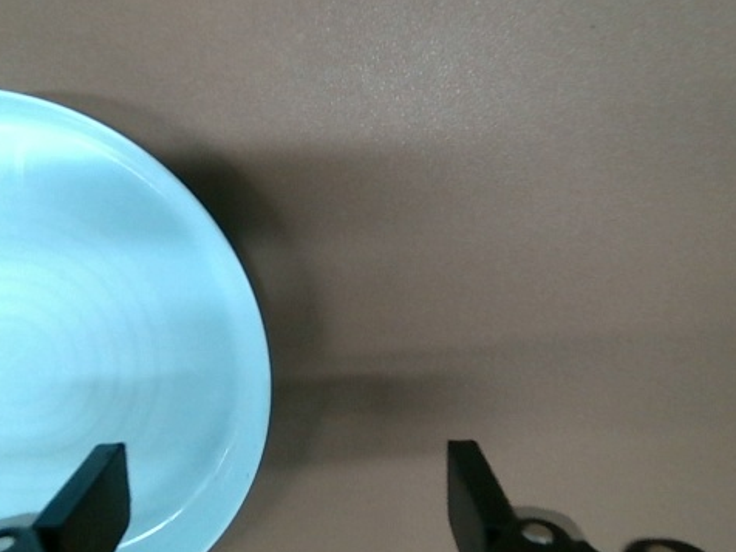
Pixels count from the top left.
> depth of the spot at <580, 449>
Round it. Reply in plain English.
From where the picture was taken, the spot at <580, 449> is about 9 inches away.
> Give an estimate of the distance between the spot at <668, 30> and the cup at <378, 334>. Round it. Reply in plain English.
I don't see any cup in this image.
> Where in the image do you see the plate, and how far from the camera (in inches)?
<13, 348>, 8 inches
